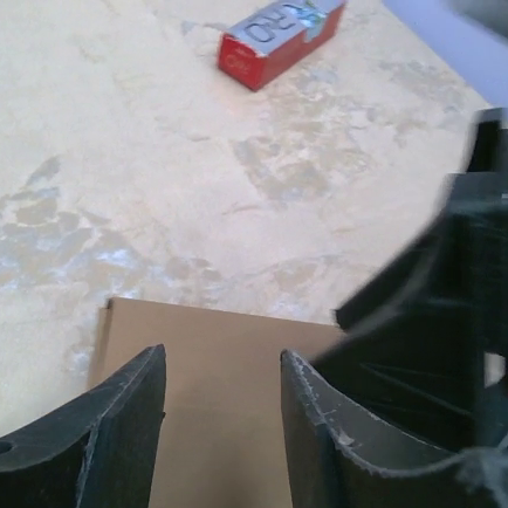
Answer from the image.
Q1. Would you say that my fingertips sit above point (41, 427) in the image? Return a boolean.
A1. True

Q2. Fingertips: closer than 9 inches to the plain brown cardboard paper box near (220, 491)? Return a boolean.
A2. True

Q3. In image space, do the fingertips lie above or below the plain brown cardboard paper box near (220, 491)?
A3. Above

